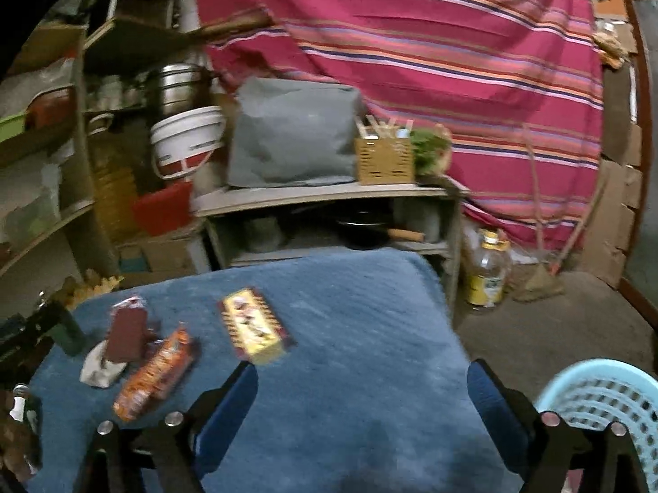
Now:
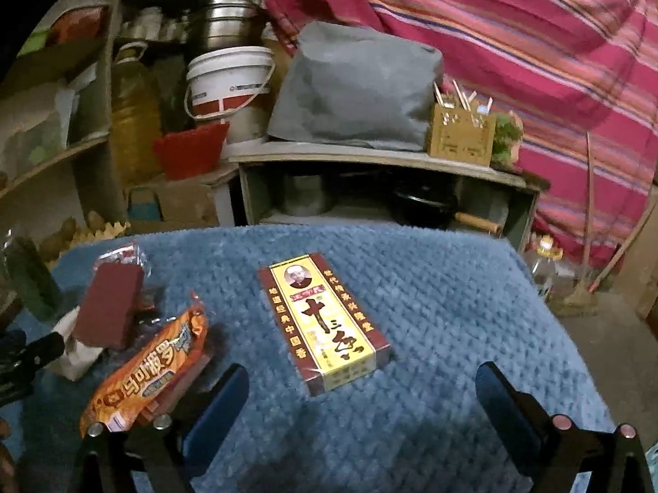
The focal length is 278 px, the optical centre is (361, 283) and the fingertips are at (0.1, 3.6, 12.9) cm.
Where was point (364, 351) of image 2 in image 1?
[274, 339]
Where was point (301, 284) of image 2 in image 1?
[241, 307]
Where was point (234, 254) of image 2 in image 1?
[204, 293]
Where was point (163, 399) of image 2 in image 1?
[167, 382]
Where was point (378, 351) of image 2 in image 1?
[283, 339]
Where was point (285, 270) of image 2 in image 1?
[232, 299]
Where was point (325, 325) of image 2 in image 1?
[253, 328]
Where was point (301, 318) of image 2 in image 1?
[239, 326]
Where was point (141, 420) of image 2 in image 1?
[154, 395]
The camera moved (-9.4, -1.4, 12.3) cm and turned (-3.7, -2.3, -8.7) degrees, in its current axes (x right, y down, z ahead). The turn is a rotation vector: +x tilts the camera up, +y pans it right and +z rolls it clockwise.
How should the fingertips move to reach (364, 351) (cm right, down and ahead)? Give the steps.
Match in image 1: (274, 339)
Lens distortion: too large to triangulate
Estimated depth ≈ 17.1 cm
Right of the camera = (x − centre x) × depth / focal length = (364 − 361) × 17.1 / 278 = 0.2 cm
Down from the camera = (y − centre y) × depth / focal length = (351 − 283) × 17.1 / 278 = 4.2 cm
Offset = (right, down, depth) − fingertips = (0.2, 4.2, 17.1) − (0.1, 3.6, 12.9) = (0.1, 0.6, 4.2) cm
Between the fingers? no
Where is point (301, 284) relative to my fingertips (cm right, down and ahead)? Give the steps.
Match in image 1: (241, 307)
Lens distortion: too large to triangulate
Estimated depth ≈ 21.8 cm
Right of the camera = (x − centre x) × depth / focal length = (301 − 361) × 21.8 / 278 = -4.7 cm
Down from the camera = (y − centre y) × depth / focal length = (284 − 283) × 21.8 / 278 = 0.1 cm
Offset = (right, down, depth) − fingertips = (-4.7, 0.1, 21.8) − (0.1, 3.6, 12.9) = (-4.8, -3.5, 8.9) cm
Between the fingers? no
